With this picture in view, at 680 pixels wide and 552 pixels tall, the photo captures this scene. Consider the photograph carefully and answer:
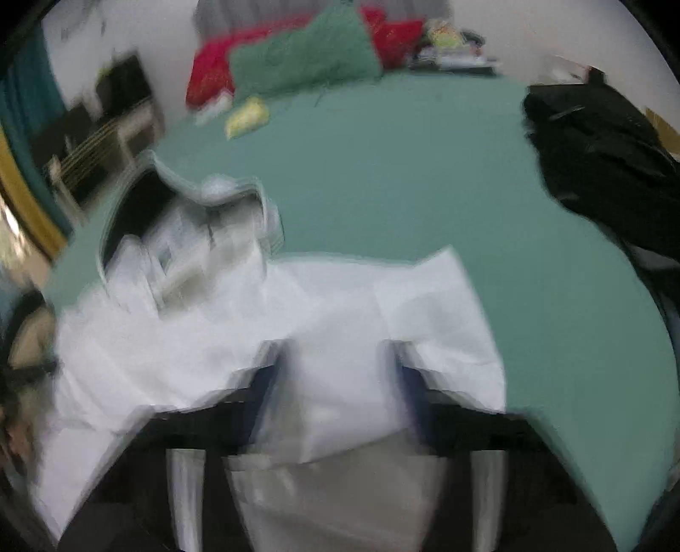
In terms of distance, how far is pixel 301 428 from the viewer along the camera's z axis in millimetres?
133

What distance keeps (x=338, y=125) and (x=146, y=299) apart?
1.288 ft

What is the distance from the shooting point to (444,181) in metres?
0.249

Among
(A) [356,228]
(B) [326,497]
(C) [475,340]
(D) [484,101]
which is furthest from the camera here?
(D) [484,101]

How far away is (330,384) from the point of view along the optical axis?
14.3cm

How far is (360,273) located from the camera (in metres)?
0.176

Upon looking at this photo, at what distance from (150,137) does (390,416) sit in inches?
79.21

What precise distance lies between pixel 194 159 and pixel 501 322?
61.6 cm

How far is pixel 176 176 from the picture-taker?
44.2cm

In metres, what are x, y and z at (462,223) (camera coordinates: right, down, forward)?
(0.110, -0.050, 0.208)

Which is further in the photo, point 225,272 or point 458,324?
point 225,272

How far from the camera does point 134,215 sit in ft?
0.770

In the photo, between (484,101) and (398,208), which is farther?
(484,101)

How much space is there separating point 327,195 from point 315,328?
159mm

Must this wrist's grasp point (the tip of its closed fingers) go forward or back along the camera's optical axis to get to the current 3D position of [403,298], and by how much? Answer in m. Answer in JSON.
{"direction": "forward", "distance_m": 0.031}

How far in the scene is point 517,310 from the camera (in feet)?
0.496

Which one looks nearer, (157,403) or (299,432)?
(299,432)

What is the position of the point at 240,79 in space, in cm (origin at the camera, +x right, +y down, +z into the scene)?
(-38.5, -80.4, 75.9)

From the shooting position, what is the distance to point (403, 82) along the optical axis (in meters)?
0.567

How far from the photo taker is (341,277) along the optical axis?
17.7 cm

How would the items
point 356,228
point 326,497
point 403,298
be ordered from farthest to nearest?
point 356,228 > point 403,298 > point 326,497

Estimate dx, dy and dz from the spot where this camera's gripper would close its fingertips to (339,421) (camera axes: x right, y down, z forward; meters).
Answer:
(0.000, 0.042, 0.002)

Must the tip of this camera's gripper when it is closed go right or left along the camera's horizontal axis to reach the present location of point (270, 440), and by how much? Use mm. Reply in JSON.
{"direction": "left", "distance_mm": 40}

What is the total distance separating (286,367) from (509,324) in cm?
14.8

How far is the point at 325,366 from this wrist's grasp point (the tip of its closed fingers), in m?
0.026

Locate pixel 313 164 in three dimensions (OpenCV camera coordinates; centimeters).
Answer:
(-3.1, -15.3, 31.8)

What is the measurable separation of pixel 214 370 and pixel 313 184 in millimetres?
221
